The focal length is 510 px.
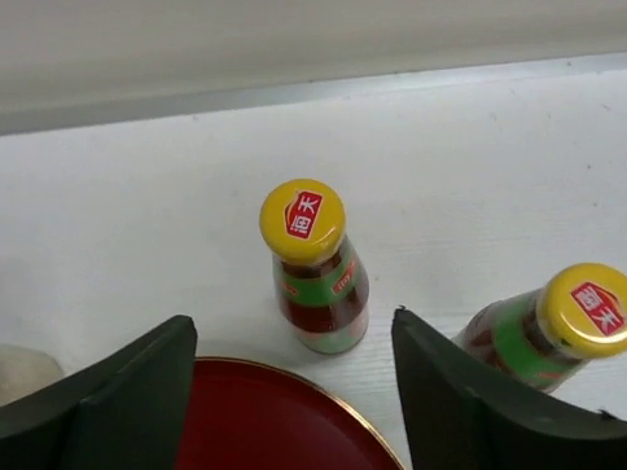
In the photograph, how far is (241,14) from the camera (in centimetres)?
39.9

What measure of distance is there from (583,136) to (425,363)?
37.4 cm

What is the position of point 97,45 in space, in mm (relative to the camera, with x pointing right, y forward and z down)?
(-178, 422, -155)

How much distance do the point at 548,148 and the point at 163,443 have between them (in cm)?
38.5

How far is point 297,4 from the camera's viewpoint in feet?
1.286

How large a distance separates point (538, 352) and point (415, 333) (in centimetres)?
9.9

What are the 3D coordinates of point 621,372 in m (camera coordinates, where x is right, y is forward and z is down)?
(0.209, 0.340, 0.093)

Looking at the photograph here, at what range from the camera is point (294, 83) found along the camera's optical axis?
45.6 cm

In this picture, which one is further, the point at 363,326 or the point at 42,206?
the point at 42,206

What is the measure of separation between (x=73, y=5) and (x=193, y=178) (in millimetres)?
151

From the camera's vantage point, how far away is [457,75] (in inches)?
17.51

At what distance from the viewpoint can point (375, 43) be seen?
1.451ft

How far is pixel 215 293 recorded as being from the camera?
1.259 feet

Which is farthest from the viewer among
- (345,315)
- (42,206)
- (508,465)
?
(42,206)

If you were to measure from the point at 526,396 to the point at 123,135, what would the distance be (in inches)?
16.90

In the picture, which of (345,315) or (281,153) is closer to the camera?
(345,315)

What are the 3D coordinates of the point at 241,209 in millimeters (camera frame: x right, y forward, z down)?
(-57, 409, -20)

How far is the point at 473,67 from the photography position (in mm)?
448

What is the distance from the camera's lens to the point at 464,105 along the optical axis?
0.429 meters

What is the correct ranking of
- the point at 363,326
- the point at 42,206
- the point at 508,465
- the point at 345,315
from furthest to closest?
the point at 42,206, the point at 363,326, the point at 345,315, the point at 508,465

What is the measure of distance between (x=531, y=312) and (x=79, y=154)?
0.391 meters

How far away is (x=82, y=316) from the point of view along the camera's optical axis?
38.6 cm

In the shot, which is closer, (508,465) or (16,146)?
(508,465)
